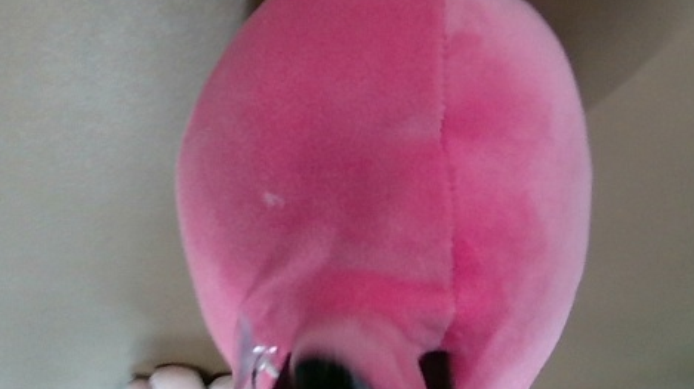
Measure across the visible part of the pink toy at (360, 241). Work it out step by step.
Physical span ≈ 11.6 cm
Endpoints: (184, 241), (586, 241)
Apparent span = 586 − 184 = 402 px
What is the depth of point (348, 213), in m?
0.138
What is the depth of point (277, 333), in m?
0.136
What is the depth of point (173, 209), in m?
0.322
